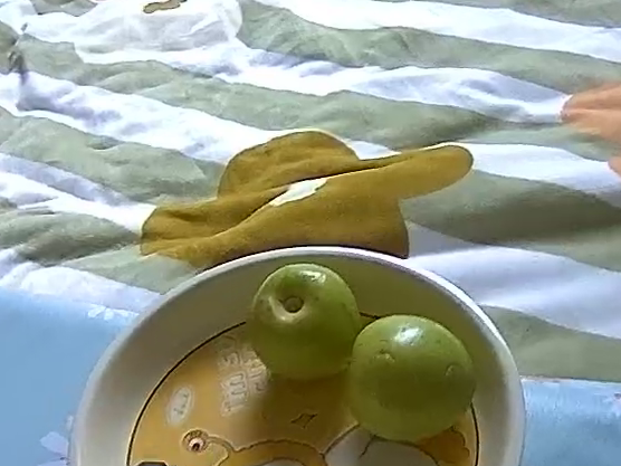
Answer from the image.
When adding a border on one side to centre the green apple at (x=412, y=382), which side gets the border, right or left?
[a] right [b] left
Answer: [a]
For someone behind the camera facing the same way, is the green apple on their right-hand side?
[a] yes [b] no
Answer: [a]
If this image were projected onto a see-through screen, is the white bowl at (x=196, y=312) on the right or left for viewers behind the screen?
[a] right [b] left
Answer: [a]
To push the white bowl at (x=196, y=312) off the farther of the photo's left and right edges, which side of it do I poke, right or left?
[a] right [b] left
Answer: [b]
